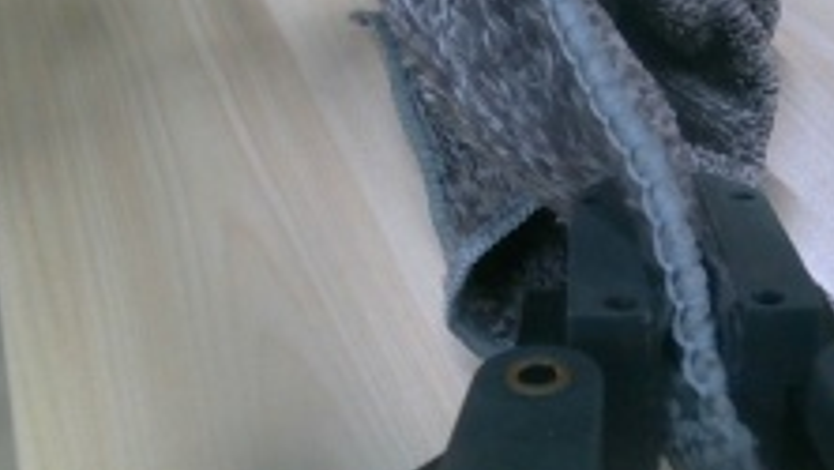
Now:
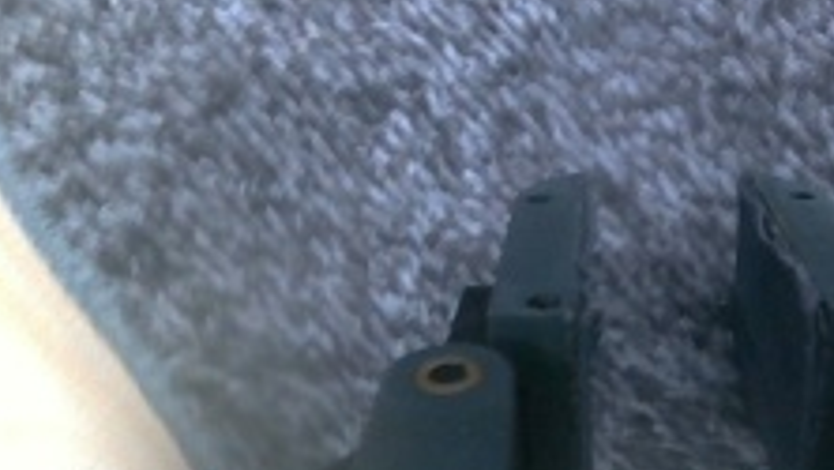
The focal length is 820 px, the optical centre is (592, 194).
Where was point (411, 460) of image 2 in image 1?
on the gripper
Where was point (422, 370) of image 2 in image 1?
on the gripper
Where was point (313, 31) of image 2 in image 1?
hidden
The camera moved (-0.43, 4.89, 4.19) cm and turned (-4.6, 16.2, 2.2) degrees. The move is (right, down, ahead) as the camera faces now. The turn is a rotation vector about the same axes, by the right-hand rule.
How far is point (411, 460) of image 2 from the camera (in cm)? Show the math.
Match in image 1: it moves with the camera, so can't triangulate
Depth ≈ 5.9 cm
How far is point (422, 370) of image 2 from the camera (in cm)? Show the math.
Match in image 1: it moves with the camera, so can't triangulate
Depth ≈ 6.9 cm
